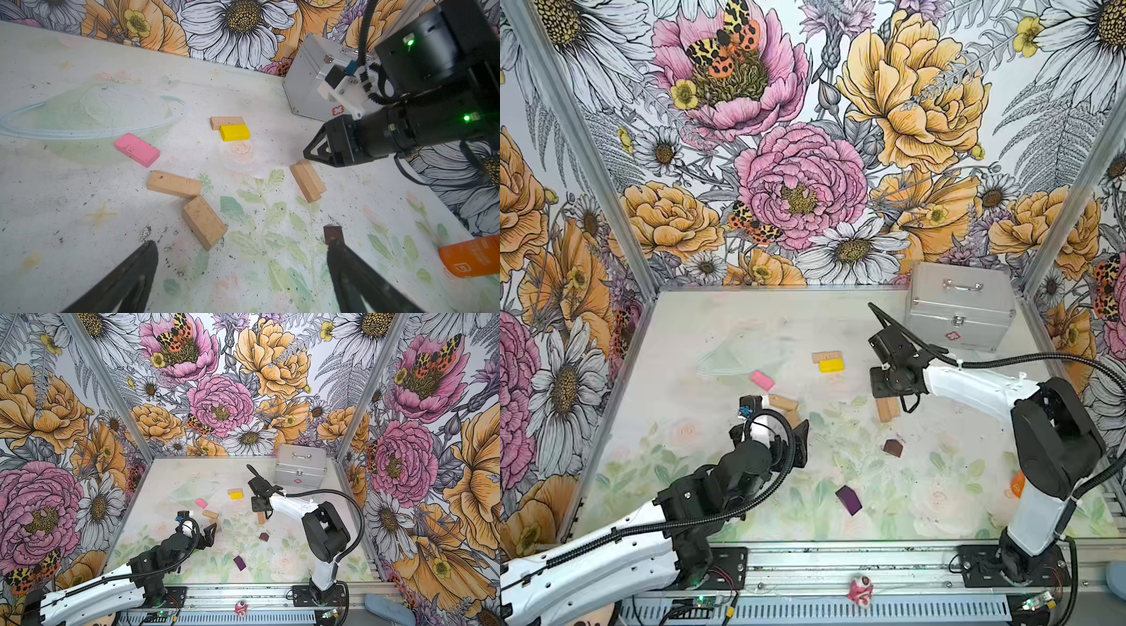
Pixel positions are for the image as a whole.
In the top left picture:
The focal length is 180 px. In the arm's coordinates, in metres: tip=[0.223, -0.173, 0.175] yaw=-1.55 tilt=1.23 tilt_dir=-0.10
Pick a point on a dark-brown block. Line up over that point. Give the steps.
Dark-brown block: at (333, 233)
Spot straight below the gripper: (198, 293)
Offset right in the picture ≈ 0.215 m
Offset up in the picture ≈ 0.080 m
Picture right, in the arm's axes = (cos(yaw), sin(yaw)) = (cos(-1.55), sin(-1.55)) = (0.021, -1.000)
Picture up, in the arm's axes = (-sin(yaw), cos(yaw)) = (1.000, 0.021)
Move = offset right · picture right + offset up · picture up = 0.215 · (0.021, -1.000) + 0.080 · (1.000, 0.021) = (0.085, -0.213) m
Goal = tip + move = (0.223, -0.173) + (0.085, -0.213) = (0.308, -0.386) m
Distance to move = √(0.085² + (-0.213)²) = 0.229 m
Already lined up (within 0.02 m)? 0.229 ≥ 0.02, so no
